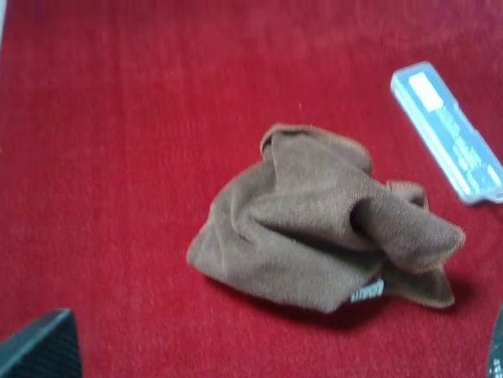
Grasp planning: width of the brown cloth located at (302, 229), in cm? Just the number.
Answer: 15.0
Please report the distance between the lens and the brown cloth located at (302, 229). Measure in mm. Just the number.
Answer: 318
